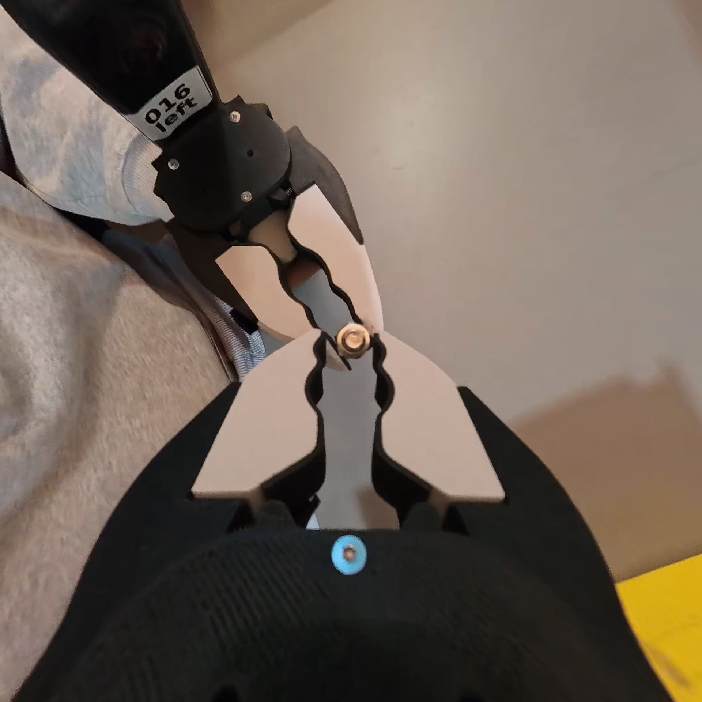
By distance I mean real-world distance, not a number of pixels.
(1) Report the point-to-point distance between the point at 500,354 and the point at 105,313.
Solution: 0.36 m.
(2) How far into the scene is the point at 105,313, counting from the camera?
Solution: 0.27 m.
(3) Give me the depth of the point at 220,255.
Solution: 0.16 m.
(4) how far away is the point at 500,354 from the camera in this shot
Solution: 0.26 m.
(5) Is the distance from the camera to the point at 180,482 greater than the distance to the point at 655,157?
Solution: Nope.
(6) Depth reading at the point at 492,253?
Solution: 0.26 m.
(7) Are the camera and the point at 368,409 less than 0.1 m apart?
Solution: Nope.
(8) Estimate, in the real 3D scene, the distance from the point at 180,482 to the point at 655,157.
Solution: 0.40 m.
